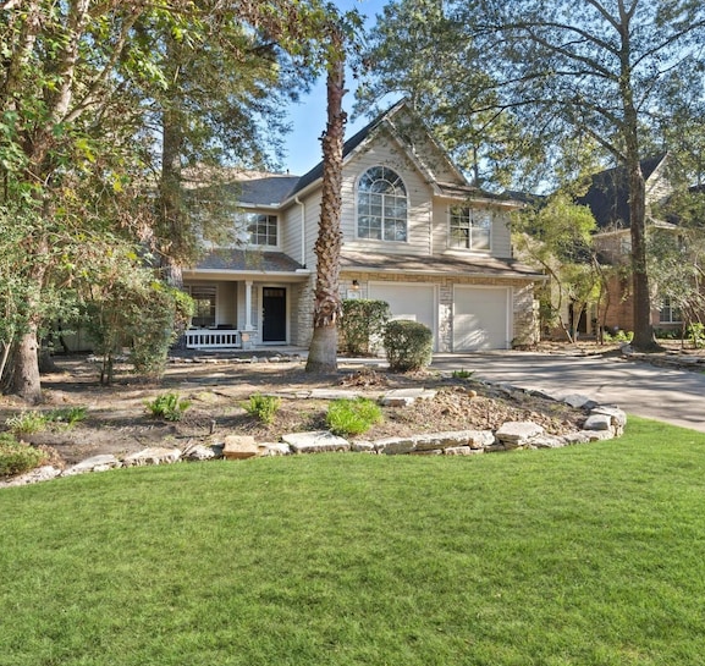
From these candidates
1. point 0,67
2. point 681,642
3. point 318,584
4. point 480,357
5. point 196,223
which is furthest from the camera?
point 480,357

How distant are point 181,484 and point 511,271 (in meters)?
16.2

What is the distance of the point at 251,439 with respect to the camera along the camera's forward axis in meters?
5.36

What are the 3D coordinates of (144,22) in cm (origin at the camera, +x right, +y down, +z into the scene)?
(-293, -439, 748)

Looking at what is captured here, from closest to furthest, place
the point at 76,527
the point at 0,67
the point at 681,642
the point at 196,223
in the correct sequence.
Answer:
the point at 681,642 → the point at 76,527 → the point at 0,67 → the point at 196,223

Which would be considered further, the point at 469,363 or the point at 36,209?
the point at 469,363

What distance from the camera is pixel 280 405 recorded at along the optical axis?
6433 mm

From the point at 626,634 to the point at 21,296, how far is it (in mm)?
5507

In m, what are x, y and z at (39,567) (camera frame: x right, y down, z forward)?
(-1.75, 1.31, 3.00)

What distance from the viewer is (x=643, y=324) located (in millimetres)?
15995

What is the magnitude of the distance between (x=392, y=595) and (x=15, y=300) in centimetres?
437

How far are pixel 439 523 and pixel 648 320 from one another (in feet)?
49.9

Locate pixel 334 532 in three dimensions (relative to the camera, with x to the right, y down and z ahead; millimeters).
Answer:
(-115, 1271, 3362)

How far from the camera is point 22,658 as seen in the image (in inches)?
87.5

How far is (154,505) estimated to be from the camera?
387cm

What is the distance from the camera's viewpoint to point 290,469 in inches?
184

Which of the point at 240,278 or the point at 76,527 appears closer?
the point at 76,527

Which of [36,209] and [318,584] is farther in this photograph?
[36,209]

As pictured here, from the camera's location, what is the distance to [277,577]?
2.82 metres

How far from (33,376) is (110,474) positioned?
3.26 meters

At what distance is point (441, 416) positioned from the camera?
634 cm

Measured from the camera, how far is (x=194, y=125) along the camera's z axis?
9540mm

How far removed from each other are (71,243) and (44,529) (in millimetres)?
3214
